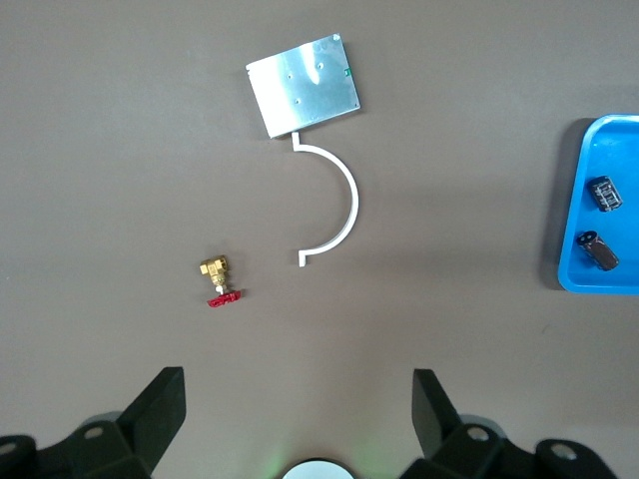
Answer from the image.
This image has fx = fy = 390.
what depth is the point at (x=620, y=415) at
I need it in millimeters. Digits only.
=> 680
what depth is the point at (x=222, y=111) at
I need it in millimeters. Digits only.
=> 559
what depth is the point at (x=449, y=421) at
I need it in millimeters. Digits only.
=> 115
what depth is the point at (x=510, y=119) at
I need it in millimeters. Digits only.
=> 560
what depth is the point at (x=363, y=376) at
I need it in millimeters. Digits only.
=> 662
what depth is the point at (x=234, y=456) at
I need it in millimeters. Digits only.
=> 703
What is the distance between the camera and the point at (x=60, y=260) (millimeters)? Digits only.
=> 612
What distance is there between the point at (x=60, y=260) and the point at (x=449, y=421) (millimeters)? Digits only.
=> 675
